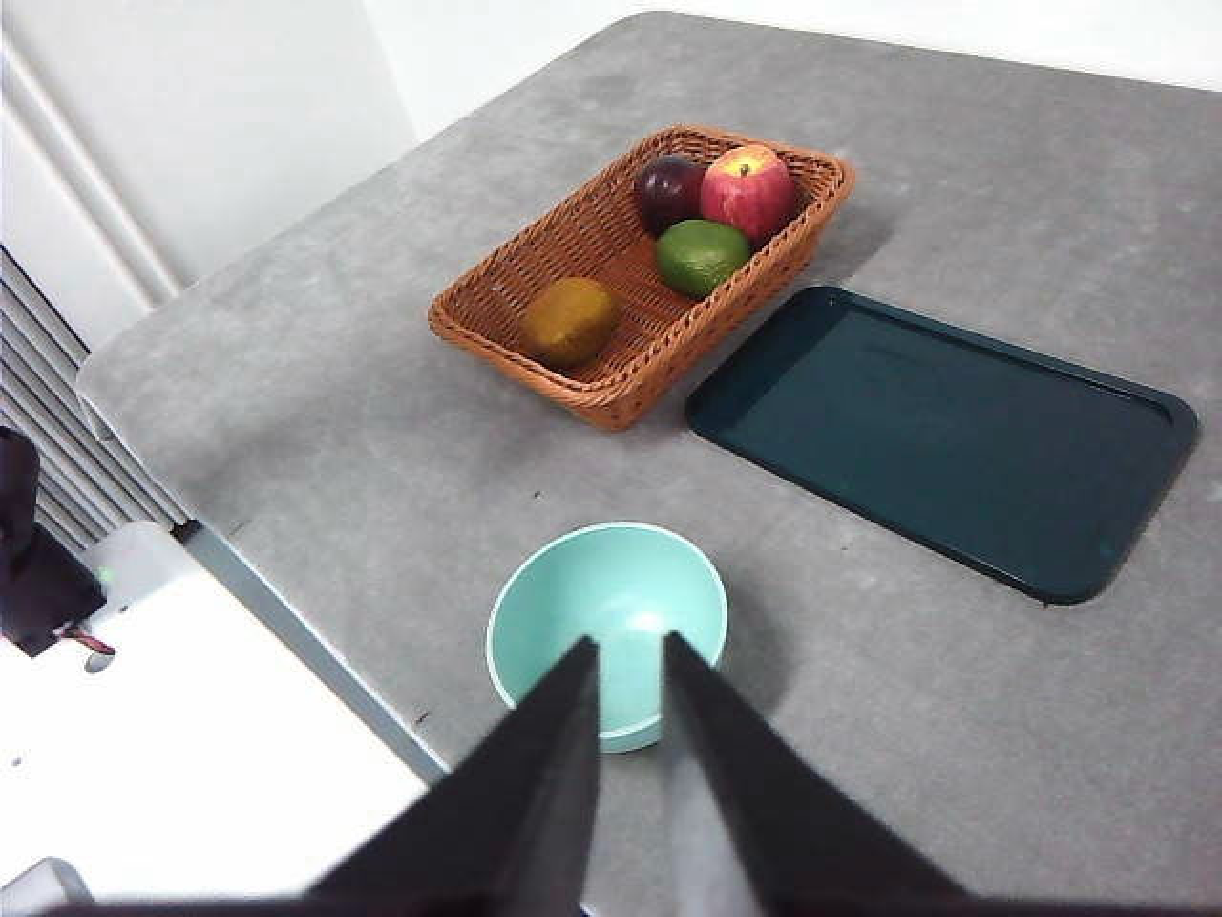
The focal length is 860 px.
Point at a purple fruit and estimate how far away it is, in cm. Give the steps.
Position in the image: (669, 191)
Edge pixels: (636, 200), (699, 185)
Span in pixels = sqrt((699 - 636)^2 + (200 - 185)^2) = 65 px
Real span: about 5.1 cm
Distance from the camera = focal length * real span / span in pixels = 860 * 5.1 / 65 = 67.5 cm
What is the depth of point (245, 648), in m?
0.52
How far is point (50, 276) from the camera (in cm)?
132.2
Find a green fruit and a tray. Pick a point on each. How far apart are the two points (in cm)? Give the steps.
Green fruit: pixel (703, 255), depth: about 59.8 cm
Tray: pixel (944, 440), depth: about 51.5 cm
Difference in the image plane: about 18.8 cm
Depth difference = 59.8 - 51.5 = 8.3 cm
Total distance = sqrt(difference in the image plane^2 + depth difference^2) = sqrt(18.8^2 + 8.3^2) = 20.6 cm
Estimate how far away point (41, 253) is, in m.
1.30
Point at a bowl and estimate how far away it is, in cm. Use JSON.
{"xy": [571, 612], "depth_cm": 46.4}
